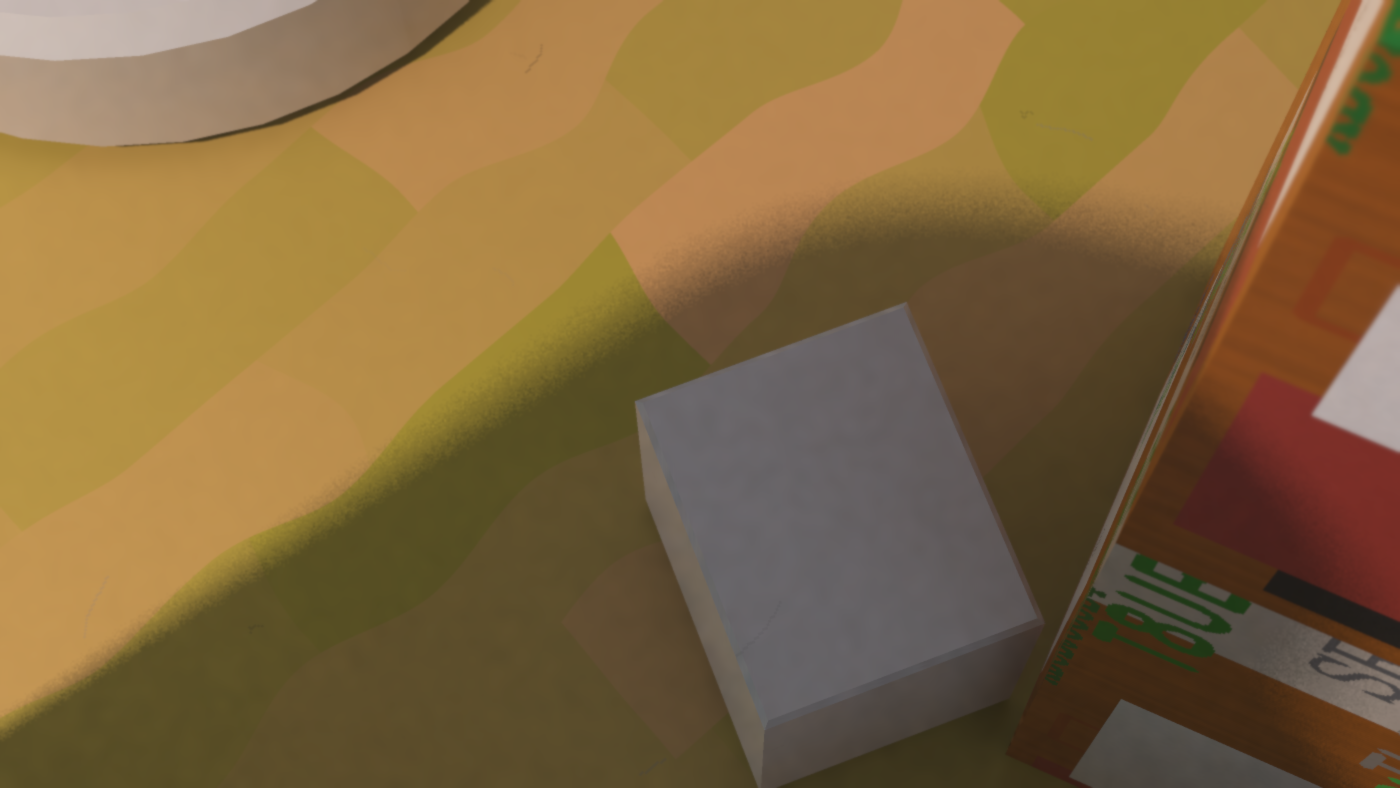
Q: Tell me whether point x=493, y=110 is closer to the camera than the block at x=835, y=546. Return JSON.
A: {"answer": false}
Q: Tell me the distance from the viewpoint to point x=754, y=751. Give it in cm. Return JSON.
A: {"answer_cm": 32.6}
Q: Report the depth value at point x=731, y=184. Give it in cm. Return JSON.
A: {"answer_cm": 36.7}
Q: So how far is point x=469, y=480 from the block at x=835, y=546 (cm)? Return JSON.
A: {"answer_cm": 6.6}
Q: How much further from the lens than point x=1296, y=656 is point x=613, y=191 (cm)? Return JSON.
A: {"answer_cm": 11.6}
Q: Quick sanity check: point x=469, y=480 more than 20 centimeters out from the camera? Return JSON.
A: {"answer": true}
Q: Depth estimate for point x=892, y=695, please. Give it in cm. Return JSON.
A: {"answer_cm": 31.1}
